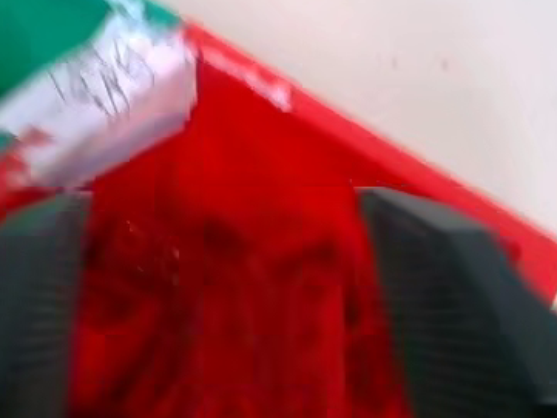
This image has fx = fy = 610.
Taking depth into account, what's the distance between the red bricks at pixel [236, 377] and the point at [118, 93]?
About 8.0 centimetres.
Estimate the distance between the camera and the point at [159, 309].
About 16.9 centimetres.
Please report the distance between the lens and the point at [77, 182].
About 15.1 centimetres.
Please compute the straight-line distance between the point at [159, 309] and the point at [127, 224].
About 2.9 centimetres.
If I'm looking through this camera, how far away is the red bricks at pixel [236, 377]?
About 16.0 centimetres.
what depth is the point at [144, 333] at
About 16.2 centimetres.
